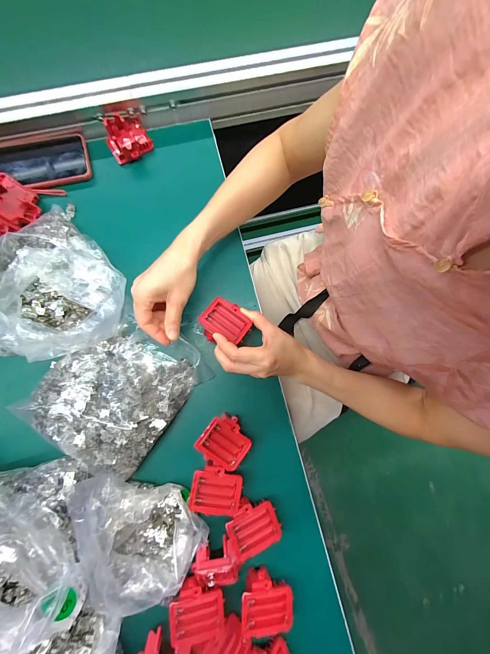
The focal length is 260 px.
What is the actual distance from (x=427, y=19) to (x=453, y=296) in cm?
19.4

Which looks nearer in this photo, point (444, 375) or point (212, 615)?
point (444, 375)

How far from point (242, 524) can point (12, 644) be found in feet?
0.762

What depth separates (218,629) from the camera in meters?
0.337

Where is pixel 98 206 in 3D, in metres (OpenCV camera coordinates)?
(-0.241, -0.198, 0.433)

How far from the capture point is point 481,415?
0.256 meters

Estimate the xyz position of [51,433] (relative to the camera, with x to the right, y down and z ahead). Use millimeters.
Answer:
(-251, 139, 343)

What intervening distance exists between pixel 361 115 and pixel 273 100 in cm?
30.0

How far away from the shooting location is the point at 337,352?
45.2cm

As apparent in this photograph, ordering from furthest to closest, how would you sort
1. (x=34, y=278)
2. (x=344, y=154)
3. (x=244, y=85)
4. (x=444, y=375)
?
1. (x=244, y=85)
2. (x=34, y=278)
3. (x=344, y=154)
4. (x=444, y=375)

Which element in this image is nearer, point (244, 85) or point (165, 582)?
point (165, 582)

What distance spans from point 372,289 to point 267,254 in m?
0.308

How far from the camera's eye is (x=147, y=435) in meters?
0.357

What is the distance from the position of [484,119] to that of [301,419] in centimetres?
43.6

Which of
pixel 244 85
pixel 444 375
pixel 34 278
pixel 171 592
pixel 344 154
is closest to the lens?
pixel 444 375

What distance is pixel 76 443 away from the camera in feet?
1.090

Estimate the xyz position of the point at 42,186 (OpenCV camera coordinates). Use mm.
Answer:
(-319, -221, 415)

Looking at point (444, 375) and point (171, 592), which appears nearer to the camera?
point (444, 375)

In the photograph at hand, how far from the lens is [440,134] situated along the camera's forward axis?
0.620ft

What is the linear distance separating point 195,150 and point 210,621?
67.9cm

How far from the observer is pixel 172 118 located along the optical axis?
44.4 centimetres

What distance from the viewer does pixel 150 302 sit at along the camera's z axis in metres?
0.319

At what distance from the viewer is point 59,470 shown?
0.335 metres
